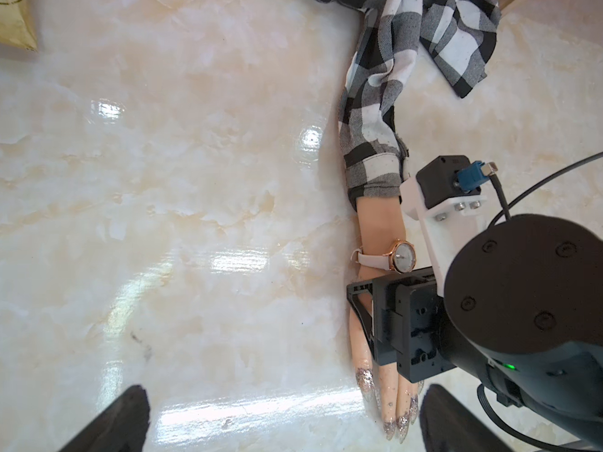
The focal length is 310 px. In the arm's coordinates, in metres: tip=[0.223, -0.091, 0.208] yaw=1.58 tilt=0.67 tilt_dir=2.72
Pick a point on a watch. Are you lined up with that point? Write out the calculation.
Watch: pixel (397, 261)
Where the gripper would land if lowered vertically: (223, 315)
Gap right in the image ≈ 0.145 m
Gap up in the image ≈ 0.047 m
Image right, in the arm's axes = (cos(yaw), sin(yaw)) = (cos(1.58), sin(1.58)) = (-0.009, 1.000)
Image up, in the arm's axes = (-sin(yaw), cos(yaw)) = (-1.000, -0.009)
Move = gap right × image right + gap up × image up = 0.145 × (-0.009, 1.000) + 0.047 × (-1.000, -0.009) = (-0.048, 0.145) m
Target = tip + move = (0.223, -0.091) + (-0.048, 0.145) = (0.175, 0.054) m
Length of the move = √((-0.048)² + 0.145²) = 0.153 m
Lined up (within 0.02 m)? 0.153 ≥ 0.02, so no
